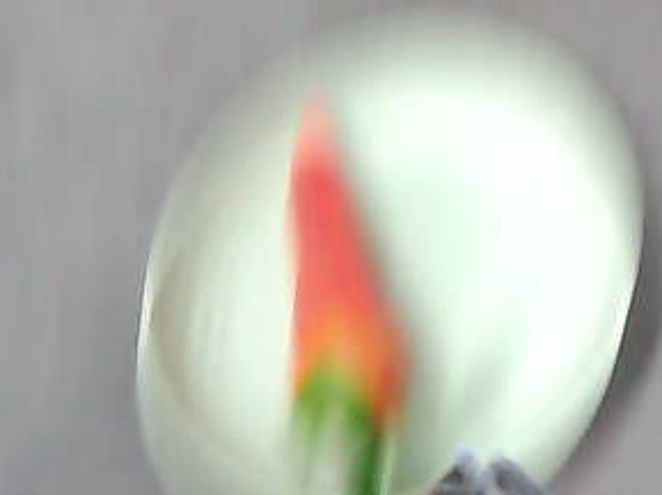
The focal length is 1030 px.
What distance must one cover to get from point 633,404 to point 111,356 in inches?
8.74

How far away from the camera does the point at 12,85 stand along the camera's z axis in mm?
563

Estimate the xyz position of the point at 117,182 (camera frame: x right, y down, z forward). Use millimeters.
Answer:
(-98, -30, 508)

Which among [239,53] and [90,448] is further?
[239,53]

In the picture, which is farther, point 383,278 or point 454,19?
point 454,19

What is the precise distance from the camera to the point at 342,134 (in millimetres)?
481

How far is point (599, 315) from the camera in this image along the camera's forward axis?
378 mm

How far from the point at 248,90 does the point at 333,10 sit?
0.059 meters

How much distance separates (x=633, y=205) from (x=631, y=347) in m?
0.065

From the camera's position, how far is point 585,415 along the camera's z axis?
0.377 m

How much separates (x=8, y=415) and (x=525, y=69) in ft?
0.888

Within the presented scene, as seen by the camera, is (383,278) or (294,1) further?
(294,1)

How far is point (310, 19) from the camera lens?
523 millimetres

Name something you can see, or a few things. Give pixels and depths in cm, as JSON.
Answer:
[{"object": "green plate", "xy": [489, 234], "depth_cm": 42.7}, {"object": "carrot", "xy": [333, 294], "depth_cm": 40.7}]

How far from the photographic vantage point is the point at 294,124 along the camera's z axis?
49.2cm

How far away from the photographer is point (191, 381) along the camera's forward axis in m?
0.439

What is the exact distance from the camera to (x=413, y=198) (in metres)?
0.451

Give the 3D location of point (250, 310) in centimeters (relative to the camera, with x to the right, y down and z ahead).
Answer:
(-3.4, 2.7, 44.6)
